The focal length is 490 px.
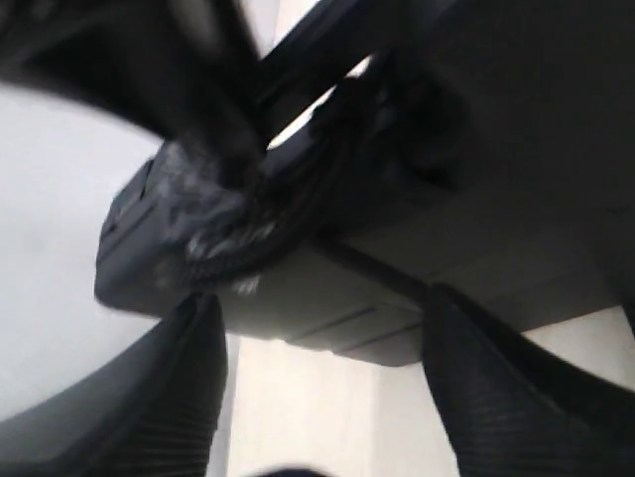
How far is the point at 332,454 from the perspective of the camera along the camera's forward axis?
359 millimetres

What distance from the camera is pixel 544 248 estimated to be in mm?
187

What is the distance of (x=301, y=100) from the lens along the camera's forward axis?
139 millimetres

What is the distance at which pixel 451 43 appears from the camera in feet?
0.346

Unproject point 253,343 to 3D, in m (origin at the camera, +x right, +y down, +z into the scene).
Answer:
(-0.060, 0.123, 0.474)

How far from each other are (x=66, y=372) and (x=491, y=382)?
40.7 cm

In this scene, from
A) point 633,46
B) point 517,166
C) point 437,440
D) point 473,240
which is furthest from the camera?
point 437,440

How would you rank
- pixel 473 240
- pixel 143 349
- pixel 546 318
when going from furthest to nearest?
pixel 546 318, pixel 473 240, pixel 143 349

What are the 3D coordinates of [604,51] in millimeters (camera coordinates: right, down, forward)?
(64, -37, 109)

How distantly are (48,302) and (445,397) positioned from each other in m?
0.388

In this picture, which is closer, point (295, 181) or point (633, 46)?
point (633, 46)

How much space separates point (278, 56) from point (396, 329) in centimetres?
16.4

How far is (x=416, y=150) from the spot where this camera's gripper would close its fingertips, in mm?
62

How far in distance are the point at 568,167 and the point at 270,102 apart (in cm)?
8.9

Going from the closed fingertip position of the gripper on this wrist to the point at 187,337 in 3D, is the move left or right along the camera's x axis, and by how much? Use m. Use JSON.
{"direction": "left", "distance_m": 0.027}

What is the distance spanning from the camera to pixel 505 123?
0.127m

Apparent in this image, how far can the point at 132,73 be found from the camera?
11.2 centimetres

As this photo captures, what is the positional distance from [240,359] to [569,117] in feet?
1.376

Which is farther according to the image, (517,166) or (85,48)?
(517,166)

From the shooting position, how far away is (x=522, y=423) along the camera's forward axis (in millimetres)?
68

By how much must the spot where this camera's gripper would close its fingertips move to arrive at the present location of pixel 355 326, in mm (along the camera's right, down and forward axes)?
(18, 23, 126)

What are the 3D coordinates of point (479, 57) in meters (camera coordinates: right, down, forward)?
(0.036, -0.035, 0.108)

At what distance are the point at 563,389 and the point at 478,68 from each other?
0.233 ft

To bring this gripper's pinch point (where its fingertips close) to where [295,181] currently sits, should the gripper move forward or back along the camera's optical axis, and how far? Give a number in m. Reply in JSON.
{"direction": "forward", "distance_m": 0.034}

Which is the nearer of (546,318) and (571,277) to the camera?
(571,277)

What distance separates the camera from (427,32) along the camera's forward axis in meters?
0.105

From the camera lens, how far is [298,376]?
0.411 m
